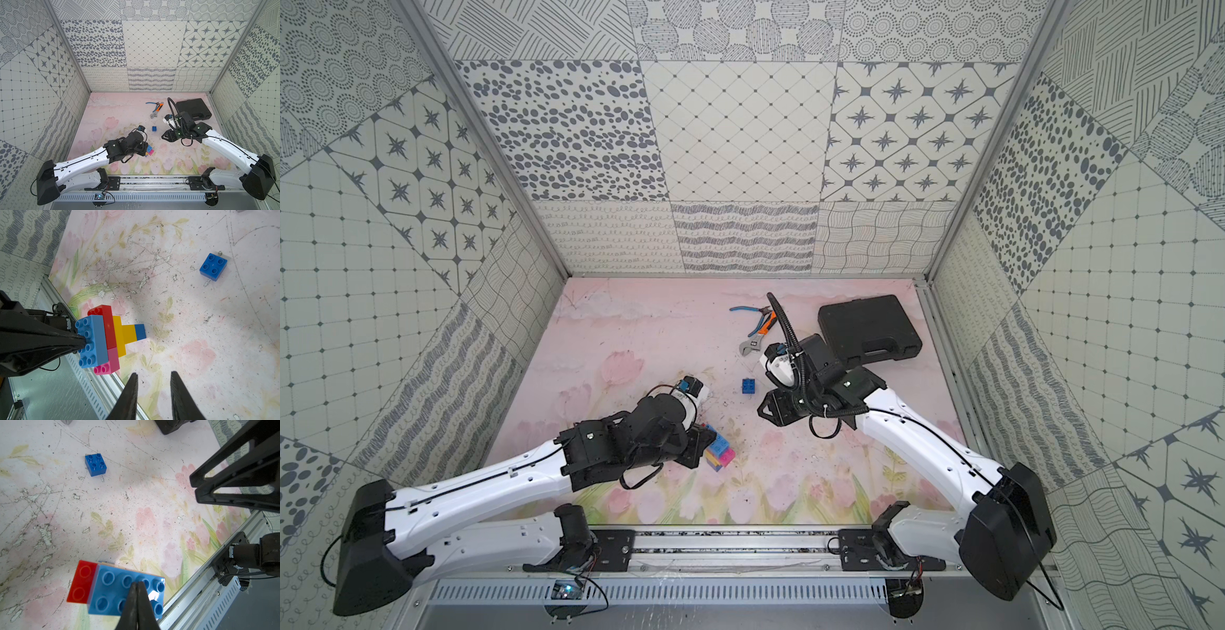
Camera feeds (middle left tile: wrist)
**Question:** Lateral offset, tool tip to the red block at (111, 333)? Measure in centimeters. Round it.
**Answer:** Roughly 7 centimeters to the left for the red block at (111, 333).

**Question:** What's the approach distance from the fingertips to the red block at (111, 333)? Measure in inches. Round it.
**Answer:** Looks like 4 inches.

